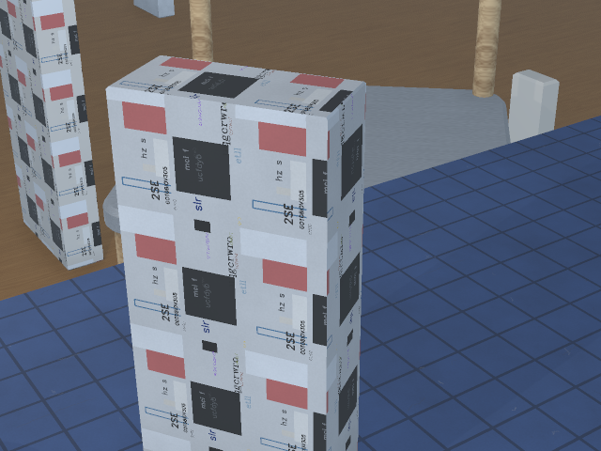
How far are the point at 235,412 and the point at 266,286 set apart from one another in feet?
0.22

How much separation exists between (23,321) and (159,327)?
19.0 centimetres

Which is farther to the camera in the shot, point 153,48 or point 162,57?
point 153,48

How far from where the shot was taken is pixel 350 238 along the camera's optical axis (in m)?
0.39

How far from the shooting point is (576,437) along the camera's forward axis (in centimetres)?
47.9

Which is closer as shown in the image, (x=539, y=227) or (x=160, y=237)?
(x=160, y=237)

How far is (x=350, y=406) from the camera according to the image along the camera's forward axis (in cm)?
42.8

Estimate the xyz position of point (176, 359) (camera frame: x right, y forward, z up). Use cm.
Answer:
(-5.1, 41.4, -5.5)

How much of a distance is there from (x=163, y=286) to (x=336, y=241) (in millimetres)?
76

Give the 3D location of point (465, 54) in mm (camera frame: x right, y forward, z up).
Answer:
(482, 2941, 502)

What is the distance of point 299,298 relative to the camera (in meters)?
0.38

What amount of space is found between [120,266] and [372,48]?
245.4cm

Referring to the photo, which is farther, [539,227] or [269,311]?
[539,227]

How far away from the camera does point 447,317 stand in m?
0.57

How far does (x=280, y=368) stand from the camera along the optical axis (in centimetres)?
39.5

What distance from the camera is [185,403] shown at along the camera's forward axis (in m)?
0.42

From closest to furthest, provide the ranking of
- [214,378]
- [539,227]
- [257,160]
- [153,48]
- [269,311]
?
[257,160] < [269,311] < [214,378] < [539,227] < [153,48]

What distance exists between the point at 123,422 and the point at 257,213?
6.92 inches

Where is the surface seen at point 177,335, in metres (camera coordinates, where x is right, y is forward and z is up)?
(-0.050, 0.408, -0.045)

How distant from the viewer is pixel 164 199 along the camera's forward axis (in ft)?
1.25

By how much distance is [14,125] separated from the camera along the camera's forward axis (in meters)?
1.89

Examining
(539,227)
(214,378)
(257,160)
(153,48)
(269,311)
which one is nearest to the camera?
(257,160)

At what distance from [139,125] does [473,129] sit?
0.91 metres
